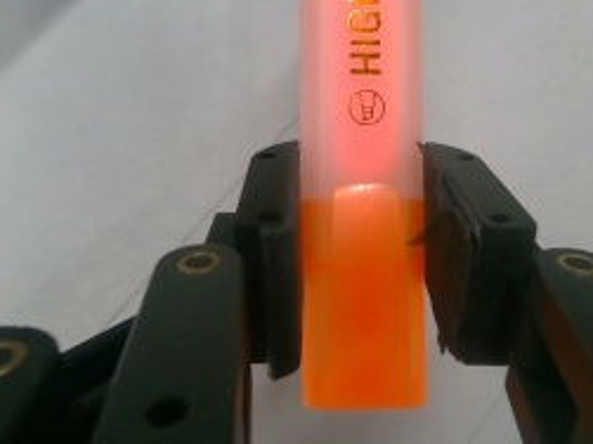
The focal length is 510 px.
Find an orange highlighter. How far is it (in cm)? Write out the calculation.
Location: (362, 123)
Endpoints: (300, 181), (418, 179)
Apparent size = √((418 − 300)² + (181 − 179)²) = 118 px
True size ≈ 2.1 cm
Distance from the camera = focal length × true size ÷ apparent size = 510 × 2.1 ÷ 118 = 9.1 cm
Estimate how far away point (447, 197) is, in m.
0.087
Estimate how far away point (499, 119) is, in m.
0.156
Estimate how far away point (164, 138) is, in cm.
14.4
